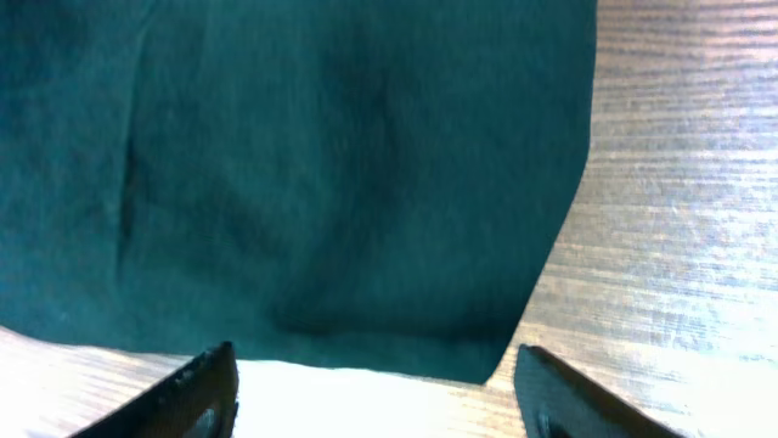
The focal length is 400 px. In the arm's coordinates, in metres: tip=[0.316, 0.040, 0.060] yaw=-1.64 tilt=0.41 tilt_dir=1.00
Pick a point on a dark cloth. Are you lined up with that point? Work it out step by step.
Dark cloth: pixel (293, 163)
Where the gripper would land: (447, 267)
Offset right in the image ≈ -0.069 m
Offset up in the image ≈ 0.038 m
Image right, in the arm's axes = (cos(yaw), sin(yaw)) = (cos(-1.64), sin(-1.64)) = (-0.069, -0.998)
Image up, in the arm's axes = (-sin(yaw), cos(yaw)) = (0.998, -0.069)
Move = offset right × image right + offset up × image up = -0.069 × (-0.069, -0.998) + 0.038 × (0.998, -0.069) = (0.043, 0.066) m
Target = tip + move = (0.316, 0.040) + (0.043, 0.066) = (0.359, 0.106) m
Distance to move = √(0.043² + 0.066²) = 0.079 m
Lined up (within 0.02 m)? 0.079 ≥ 0.02, so no
